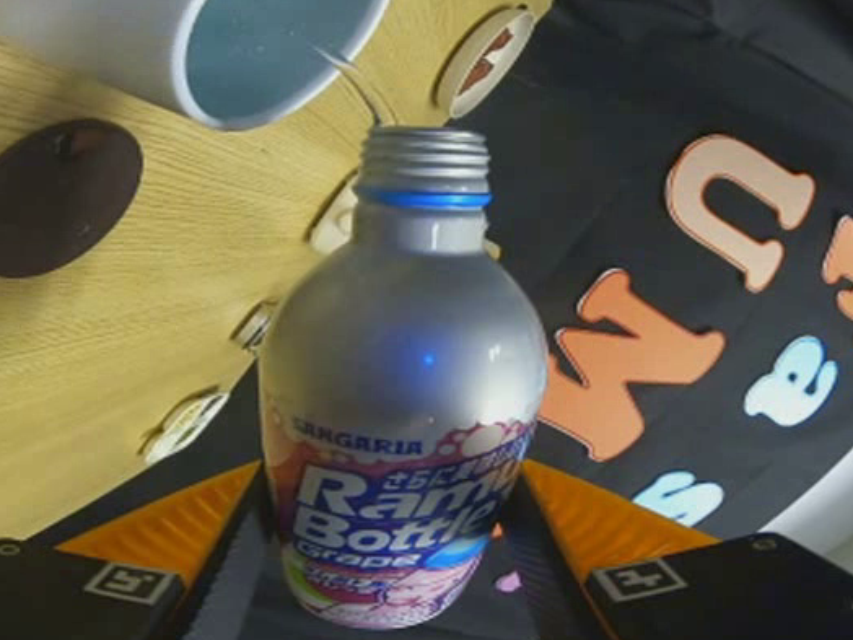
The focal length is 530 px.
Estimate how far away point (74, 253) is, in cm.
23.5
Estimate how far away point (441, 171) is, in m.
0.102
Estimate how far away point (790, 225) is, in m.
0.725
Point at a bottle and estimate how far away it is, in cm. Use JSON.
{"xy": [404, 344], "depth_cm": 9.7}
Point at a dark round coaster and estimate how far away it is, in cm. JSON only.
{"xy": [51, 194], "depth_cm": 20.0}
